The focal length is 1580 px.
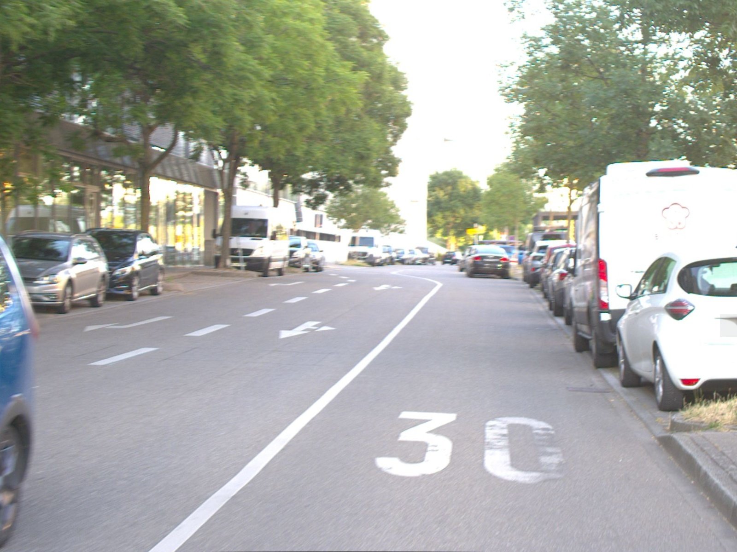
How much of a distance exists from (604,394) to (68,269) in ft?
46.3

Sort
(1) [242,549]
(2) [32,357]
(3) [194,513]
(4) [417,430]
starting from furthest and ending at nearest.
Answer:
(4) [417,430] > (3) [194,513] > (1) [242,549] > (2) [32,357]

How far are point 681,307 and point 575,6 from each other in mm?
10960

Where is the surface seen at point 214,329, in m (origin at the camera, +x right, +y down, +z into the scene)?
(-2.69, 0.93, 27.64)

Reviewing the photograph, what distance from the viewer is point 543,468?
11.6m

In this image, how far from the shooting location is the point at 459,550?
27.6 ft

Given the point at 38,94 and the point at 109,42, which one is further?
the point at 38,94

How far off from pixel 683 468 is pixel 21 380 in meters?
6.09

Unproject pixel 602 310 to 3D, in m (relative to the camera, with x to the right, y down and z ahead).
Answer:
(3.12, 0.46, 21.12)

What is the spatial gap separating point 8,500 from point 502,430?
23.2 feet

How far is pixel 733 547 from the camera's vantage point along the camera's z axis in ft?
28.9

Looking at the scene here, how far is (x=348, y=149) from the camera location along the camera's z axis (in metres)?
52.4

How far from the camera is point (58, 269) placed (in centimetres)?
2915

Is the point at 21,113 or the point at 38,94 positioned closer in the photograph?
the point at 21,113

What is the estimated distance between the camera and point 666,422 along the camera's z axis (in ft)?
48.8

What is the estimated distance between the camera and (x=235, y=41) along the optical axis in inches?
978

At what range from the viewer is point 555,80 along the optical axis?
83.7 feet

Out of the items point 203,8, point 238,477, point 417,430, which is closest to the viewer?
point 238,477

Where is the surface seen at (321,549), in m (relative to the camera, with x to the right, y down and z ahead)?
(-0.25, 1.44, 8.35)

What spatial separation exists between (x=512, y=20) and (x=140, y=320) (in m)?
9.04

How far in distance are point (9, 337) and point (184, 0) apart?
16.2m

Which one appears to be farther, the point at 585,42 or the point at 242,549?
the point at 585,42

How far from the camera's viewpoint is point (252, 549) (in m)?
8.27
